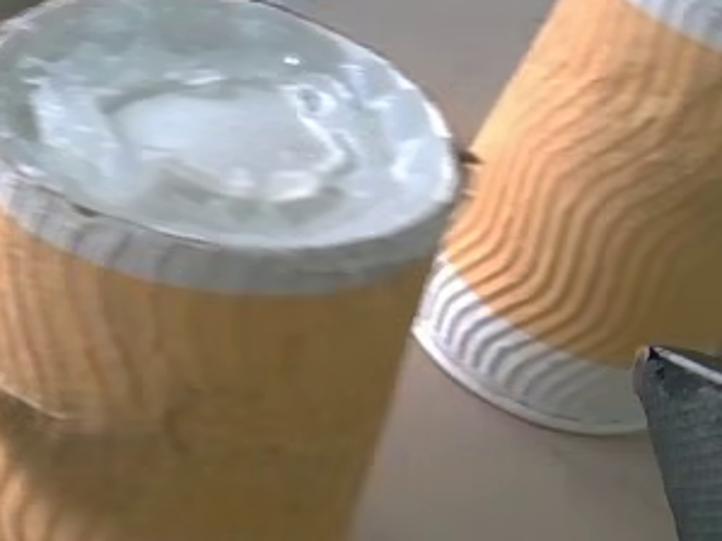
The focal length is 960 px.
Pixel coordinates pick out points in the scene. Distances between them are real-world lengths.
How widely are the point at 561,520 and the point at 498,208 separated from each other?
0.063 m

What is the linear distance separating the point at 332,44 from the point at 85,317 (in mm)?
52

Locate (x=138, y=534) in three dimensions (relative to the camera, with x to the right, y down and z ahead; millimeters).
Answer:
(-26, 31, 107)

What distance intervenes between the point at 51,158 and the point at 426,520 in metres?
0.105

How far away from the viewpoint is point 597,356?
20.0 cm

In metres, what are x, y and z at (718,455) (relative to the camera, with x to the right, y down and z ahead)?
(0.033, 0.017, 0.092)

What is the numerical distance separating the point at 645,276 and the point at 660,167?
23 mm

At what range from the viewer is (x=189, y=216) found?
0.311 ft

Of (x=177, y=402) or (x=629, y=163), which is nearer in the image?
(x=177, y=402)

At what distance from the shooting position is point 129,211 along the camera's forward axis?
0.305 feet

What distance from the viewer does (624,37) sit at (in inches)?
6.90

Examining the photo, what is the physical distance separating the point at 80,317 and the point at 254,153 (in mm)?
27

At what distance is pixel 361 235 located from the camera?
10.0cm

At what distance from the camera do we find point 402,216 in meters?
0.104

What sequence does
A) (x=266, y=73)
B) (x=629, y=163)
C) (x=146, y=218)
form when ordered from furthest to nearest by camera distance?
(x=629, y=163) → (x=266, y=73) → (x=146, y=218)

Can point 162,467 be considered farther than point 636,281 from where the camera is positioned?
No

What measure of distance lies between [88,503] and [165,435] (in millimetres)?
14

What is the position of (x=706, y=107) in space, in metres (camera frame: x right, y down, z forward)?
(0.057, -0.027, 0.173)

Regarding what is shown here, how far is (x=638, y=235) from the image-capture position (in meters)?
0.187

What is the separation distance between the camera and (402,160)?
0.369 ft

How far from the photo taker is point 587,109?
18.2cm

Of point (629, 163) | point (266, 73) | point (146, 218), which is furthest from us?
point (629, 163)
